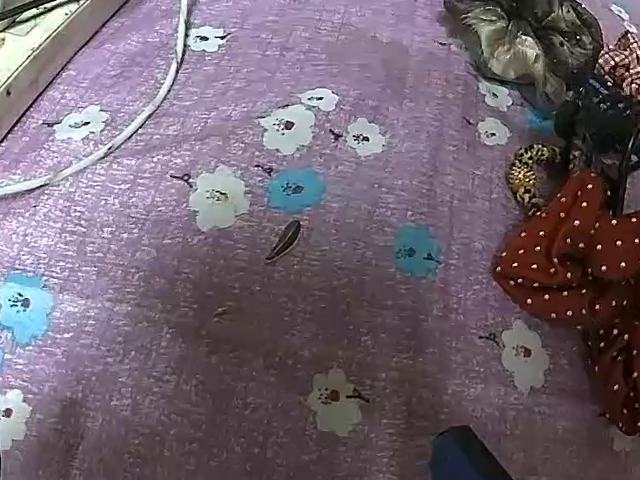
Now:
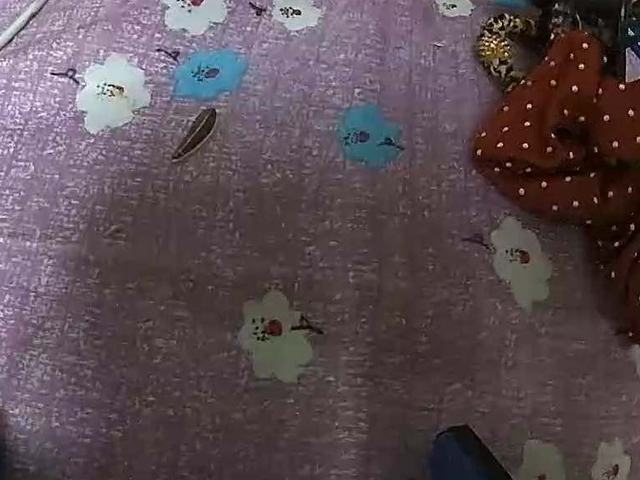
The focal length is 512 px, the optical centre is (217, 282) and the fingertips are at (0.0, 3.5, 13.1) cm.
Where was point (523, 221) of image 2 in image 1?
[529, 324]
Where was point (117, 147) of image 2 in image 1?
[223, 245]
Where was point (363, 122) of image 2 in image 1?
[412, 240]
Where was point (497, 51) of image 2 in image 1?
[523, 181]
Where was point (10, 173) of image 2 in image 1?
[135, 255]
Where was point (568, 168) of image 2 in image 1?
[567, 284]
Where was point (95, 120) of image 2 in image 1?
[205, 219]
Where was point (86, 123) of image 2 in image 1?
[198, 221]
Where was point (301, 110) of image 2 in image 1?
[366, 227]
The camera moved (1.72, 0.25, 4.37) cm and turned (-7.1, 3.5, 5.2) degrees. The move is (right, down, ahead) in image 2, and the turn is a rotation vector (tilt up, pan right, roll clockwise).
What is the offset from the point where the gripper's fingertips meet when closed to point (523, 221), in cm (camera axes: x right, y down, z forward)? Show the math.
Match in image 1: (529, 324)
Lens distortion: too large to triangulate
Estimated depth ~ 13.6 cm
Right of the camera ~ 9.4 cm
Down from the camera ~ -1.9 cm
Offset = (right, down, depth) - fingertips = (9.4, -1.9, 13.6) - (0.0, 3.5, 13.1) = (9.4, -5.4, 0.5) cm
Is that point where the fingertips would close? no
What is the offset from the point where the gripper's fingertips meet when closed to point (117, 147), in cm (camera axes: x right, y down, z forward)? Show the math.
Match in image 1: (223, 245)
Lens distortion: small
Without the rotation = (223, 245) rotated by (7.1, -3.5, -5.2) degrees = (185, 181)
Shift in x = 185 - 117 = 68 px
Pixels from centre = 185 - 217 = -32 px
Depth = (focal length * move right - pixels from centre * move ahead) / shift = (512 * 1.72 - (-32) * 4.37) / 68 = (880.64 - (-139.84)) / 68 = 1020.48 / 68 = 15.0 cm
Right of the camera ~ -3.0 cm
Down from the camera ~ -4.1 cm
Offset = (right, down, depth) - fingertips = (-3.0, -4.1, 15.0) - (0.0, 3.5, 13.1) = (-3.0, -7.6, 1.9) cm
Is that point where the fingertips would close? no
